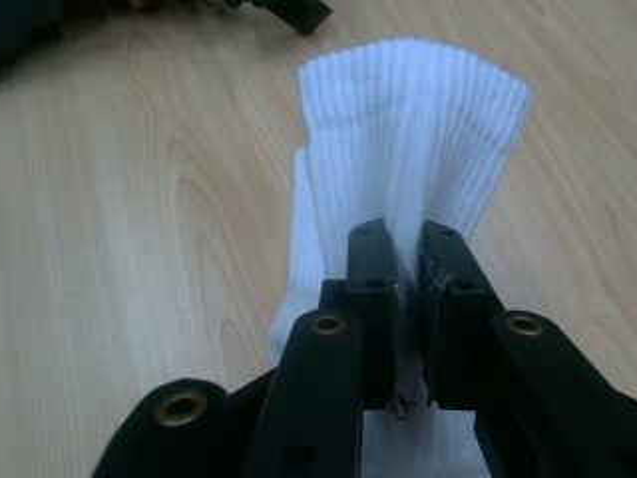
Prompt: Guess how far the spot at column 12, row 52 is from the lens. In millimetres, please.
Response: 287 millimetres from the camera.

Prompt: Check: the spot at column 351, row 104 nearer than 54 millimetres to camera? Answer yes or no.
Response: No

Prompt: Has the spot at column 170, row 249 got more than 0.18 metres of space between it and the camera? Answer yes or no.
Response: Yes

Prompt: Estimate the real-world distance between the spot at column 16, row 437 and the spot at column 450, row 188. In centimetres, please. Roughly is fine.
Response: My estimate is 22 centimetres.

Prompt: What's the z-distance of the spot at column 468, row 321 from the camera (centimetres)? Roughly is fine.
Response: 7 centimetres or so.

